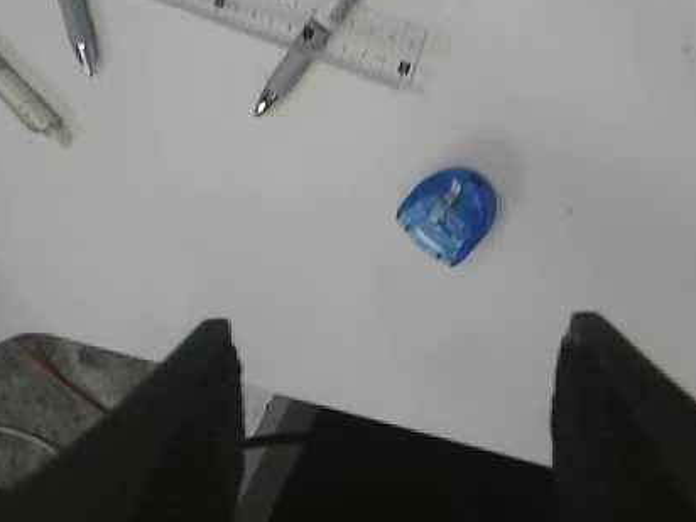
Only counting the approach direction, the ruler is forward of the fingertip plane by 28.3 cm.
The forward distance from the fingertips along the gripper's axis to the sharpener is 21.3 cm.
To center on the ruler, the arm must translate left.
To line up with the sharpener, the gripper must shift right.
